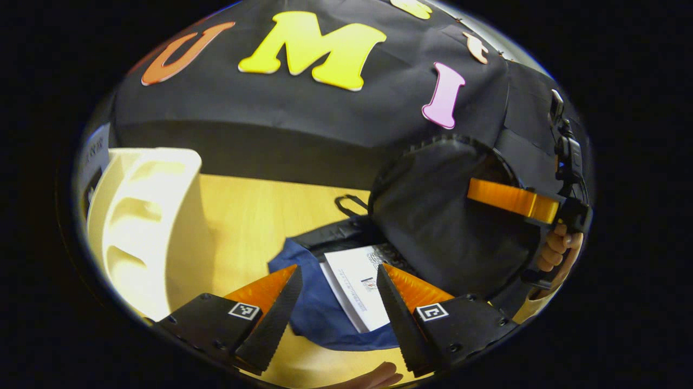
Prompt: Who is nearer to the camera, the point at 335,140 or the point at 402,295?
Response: the point at 402,295

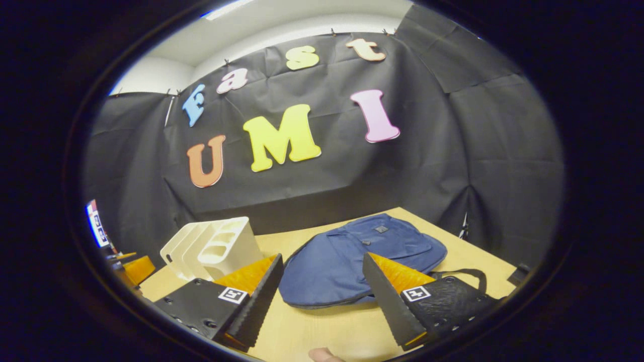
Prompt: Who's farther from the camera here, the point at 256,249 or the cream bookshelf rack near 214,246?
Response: the point at 256,249

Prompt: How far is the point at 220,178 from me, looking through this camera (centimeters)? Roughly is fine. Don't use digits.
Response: seventy-three centimetres

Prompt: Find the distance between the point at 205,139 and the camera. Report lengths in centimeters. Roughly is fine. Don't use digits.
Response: seventy-one centimetres

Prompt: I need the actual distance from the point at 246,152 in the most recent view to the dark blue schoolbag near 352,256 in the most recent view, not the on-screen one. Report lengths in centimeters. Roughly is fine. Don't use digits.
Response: seventy-one centimetres

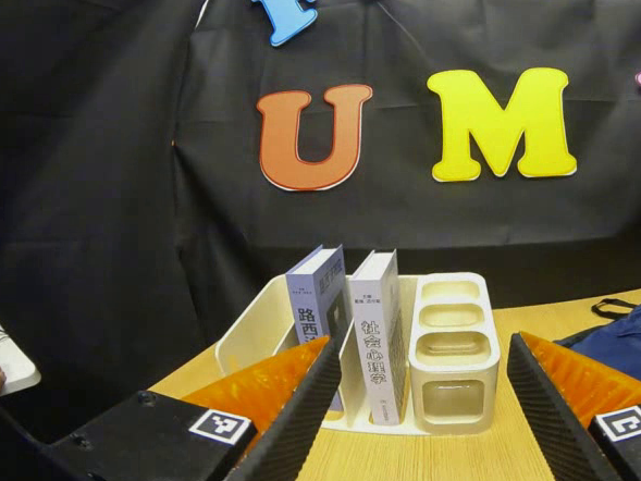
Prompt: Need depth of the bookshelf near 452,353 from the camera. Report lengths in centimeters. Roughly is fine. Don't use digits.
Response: thirty-five centimetres

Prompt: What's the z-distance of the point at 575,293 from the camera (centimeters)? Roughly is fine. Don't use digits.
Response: sixty-five centimetres

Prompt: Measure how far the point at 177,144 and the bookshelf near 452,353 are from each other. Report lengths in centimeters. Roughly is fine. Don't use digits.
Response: eighty-nine centimetres

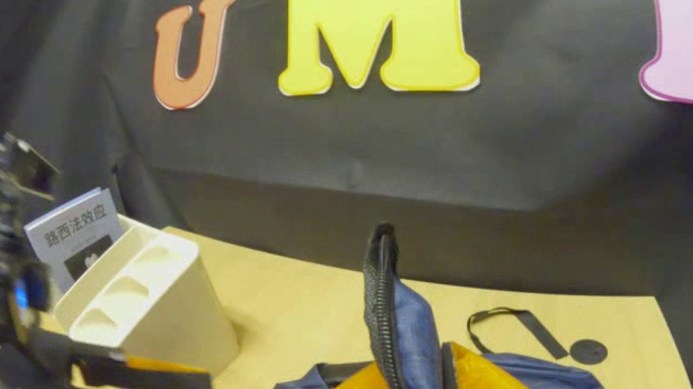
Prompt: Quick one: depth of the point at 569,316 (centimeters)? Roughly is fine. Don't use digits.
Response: forty-two centimetres

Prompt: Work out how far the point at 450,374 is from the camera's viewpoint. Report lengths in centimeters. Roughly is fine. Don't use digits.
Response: eleven centimetres

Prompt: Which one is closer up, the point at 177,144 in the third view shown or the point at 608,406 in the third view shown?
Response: the point at 608,406 in the third view shown

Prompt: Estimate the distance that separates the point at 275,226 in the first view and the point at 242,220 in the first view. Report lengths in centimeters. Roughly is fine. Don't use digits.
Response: eight centimetres

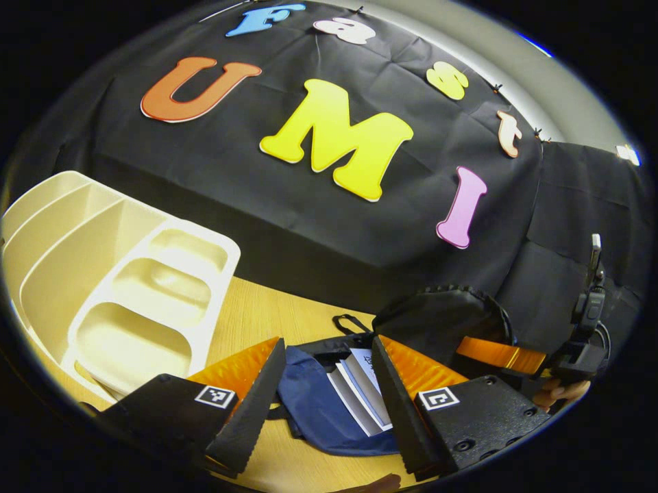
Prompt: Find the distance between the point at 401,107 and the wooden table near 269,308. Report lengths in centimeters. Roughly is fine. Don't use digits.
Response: seventy-one centimetres

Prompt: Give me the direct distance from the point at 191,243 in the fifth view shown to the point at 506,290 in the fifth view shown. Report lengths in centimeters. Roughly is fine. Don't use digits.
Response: ninety centimetres

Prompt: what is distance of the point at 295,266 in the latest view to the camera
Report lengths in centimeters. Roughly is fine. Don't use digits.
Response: fifty-seven centimetres

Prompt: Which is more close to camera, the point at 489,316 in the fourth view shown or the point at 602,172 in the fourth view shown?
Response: the point at 602,172 in the fourth view shown

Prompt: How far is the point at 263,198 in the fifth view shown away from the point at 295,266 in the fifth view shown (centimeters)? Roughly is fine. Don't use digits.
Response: twenty-one centimetres

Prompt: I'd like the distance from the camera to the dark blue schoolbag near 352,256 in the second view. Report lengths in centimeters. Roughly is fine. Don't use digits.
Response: thirty-three centimetres

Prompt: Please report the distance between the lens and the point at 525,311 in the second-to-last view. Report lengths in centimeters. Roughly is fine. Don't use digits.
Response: forty-six centimetres

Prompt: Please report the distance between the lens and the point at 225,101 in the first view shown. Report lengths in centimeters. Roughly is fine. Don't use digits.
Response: twenty-nine centimetres

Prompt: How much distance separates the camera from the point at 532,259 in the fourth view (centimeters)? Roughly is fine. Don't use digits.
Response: forty-seven centimetres

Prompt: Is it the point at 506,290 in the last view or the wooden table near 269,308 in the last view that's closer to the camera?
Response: the wooden table near 269,308 in the last view

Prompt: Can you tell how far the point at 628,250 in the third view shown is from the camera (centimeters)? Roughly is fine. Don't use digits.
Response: fifty-eight centimetres

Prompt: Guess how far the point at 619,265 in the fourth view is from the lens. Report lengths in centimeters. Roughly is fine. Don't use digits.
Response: forty centimetres

